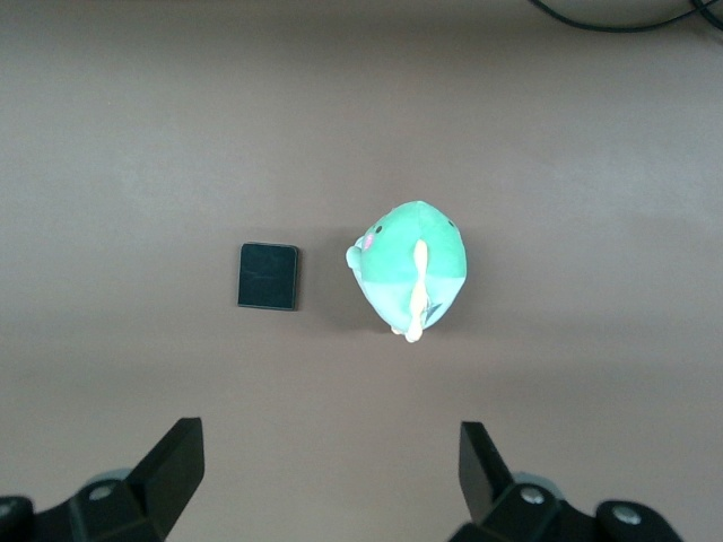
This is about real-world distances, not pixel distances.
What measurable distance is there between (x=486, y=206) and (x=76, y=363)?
1.918 ft

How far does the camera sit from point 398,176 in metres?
0.564

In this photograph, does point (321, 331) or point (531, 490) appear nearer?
point (531, 490)

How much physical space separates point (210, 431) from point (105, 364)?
6.60 inches

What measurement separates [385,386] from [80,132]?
1.697 ft

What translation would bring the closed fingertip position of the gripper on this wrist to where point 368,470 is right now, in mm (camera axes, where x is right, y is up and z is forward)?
(17, -212, 434)

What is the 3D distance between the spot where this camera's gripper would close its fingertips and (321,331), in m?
0.421

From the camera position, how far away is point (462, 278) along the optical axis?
41.2cm

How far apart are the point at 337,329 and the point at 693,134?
52.6 centimetres

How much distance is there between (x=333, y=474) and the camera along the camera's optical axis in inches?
23.55

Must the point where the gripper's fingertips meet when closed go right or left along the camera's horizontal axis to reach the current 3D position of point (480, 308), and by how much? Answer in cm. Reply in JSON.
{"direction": "right", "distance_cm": 16.5}

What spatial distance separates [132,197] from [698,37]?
0.752m

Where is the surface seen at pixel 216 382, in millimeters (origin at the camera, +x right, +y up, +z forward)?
(-199, -147, 587)

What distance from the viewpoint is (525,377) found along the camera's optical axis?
1.924ft

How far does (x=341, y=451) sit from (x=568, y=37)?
2.024 feet

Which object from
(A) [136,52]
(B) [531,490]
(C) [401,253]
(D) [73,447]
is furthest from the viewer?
(D) [73,447]

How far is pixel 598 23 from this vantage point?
54.7cm

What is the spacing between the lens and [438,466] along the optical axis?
0.597m

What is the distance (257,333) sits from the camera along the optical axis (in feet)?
1.907

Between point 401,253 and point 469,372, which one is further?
point 469,372

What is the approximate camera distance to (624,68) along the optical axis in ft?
1.814

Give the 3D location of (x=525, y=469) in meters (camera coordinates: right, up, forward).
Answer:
(0.222, -0.270, 0.597)

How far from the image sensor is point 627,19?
54.7cm

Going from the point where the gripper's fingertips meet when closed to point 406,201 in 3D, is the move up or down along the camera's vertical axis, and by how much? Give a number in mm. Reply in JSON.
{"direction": "up", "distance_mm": 152}

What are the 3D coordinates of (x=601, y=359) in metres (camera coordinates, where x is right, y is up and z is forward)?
(0.319, -0.117, 0.584)

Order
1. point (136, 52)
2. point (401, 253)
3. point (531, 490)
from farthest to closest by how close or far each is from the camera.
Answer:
point (136, 52) → point (401, 253) → point (531, 490)
